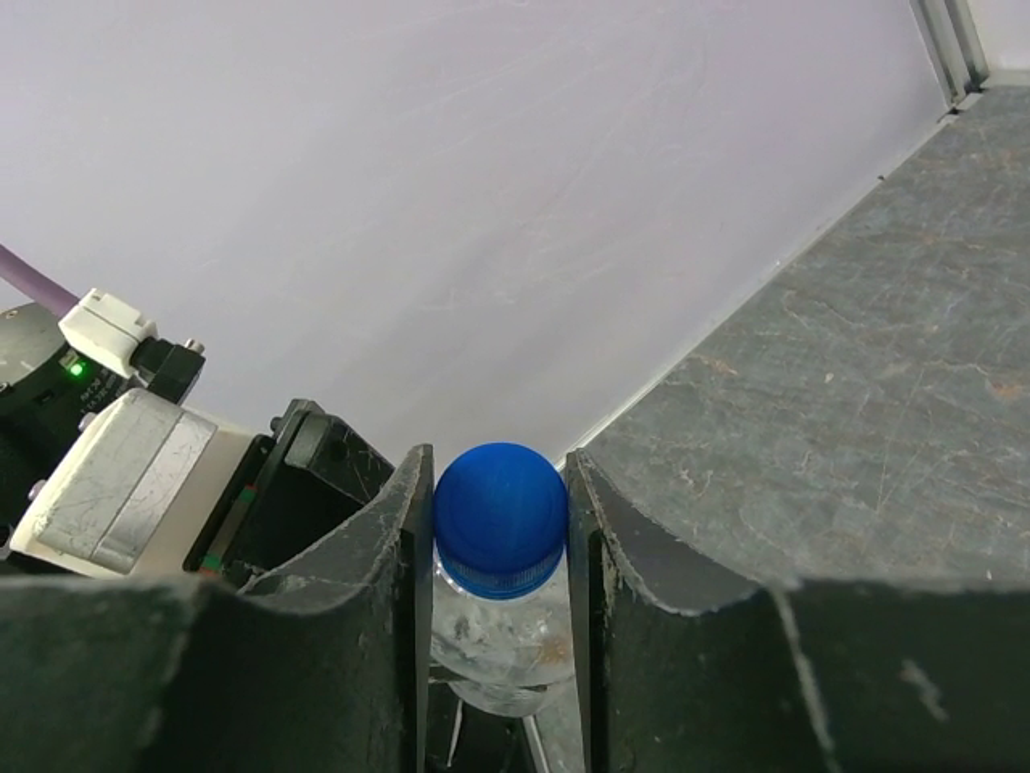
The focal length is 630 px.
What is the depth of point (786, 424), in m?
0.537
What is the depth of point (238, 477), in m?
0.208
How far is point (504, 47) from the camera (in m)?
0.563
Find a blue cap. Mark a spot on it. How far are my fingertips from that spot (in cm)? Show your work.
Where the fingertips would meet: at (503, 463), depth: about 14.9 cm
Blue cap: at (499, 500), depth: about 13.1 cm
Forward = object depth - fingertip depth = 13.1 - 14.9 = -1.8 cm
Right of the fingertips: about 0.0 cm
Down from the fingertips: about 0.6 cm
Distance = sqrt(forward^2 + right^2 + down^2) = sqrt((-1.8)^2 + 0.0^2 + 0.6^2) = 1.9 cm
